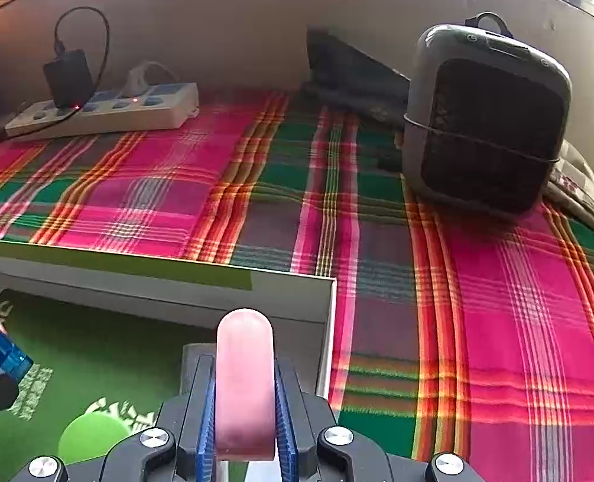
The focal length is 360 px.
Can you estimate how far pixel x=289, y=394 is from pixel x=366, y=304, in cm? ~10.8 centimeters
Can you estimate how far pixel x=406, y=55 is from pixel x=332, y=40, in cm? ~8.7 centimeters
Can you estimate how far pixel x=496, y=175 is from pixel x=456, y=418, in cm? ~16.3 centimeters
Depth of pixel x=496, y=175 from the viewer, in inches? ~8.9 inches
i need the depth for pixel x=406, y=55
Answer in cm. ~36.0 centimeters
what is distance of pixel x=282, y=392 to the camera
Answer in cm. ~9.7 centimeters
